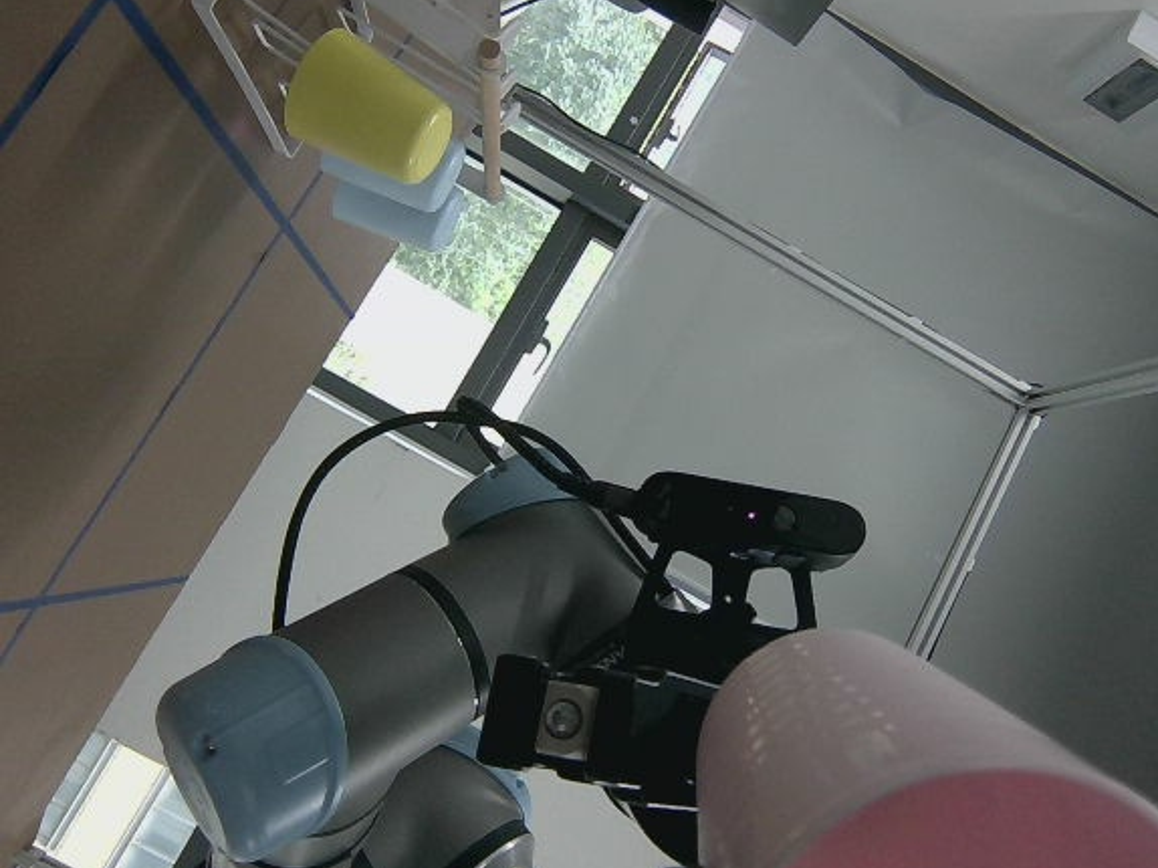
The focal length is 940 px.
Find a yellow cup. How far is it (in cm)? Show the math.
Pixel: (356, 105)
Opposite edges: (346, 158), (392, 66)
Size in the image = √((392 − 346)² + (158 − 66)²) = 103 px
Real size ≈ 6.3 cm
Distance = focal length × real size / size in the image = 940 × 6.3 / 103 = 57.5 cm
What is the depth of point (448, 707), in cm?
41.2
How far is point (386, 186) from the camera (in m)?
0.657
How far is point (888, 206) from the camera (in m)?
2.787
